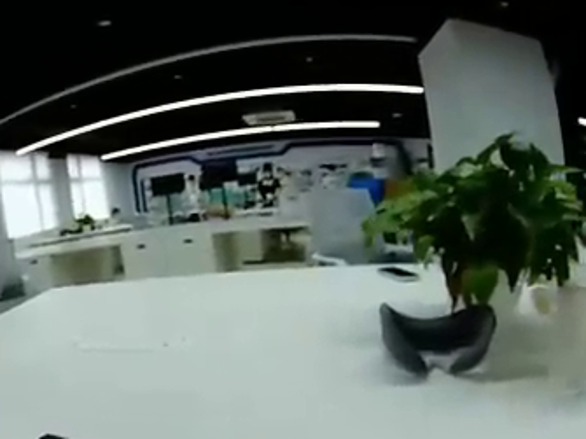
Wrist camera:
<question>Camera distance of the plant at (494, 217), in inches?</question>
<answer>~18 inches</answer>
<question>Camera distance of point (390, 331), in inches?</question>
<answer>~18 inches</answer>
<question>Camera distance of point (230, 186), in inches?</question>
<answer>~182 inches</answer>
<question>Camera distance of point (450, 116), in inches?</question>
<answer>~106 inches</answer>
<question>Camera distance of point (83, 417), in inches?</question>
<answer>~14 inches</answer>
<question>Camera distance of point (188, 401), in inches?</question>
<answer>~16 inches</answer>
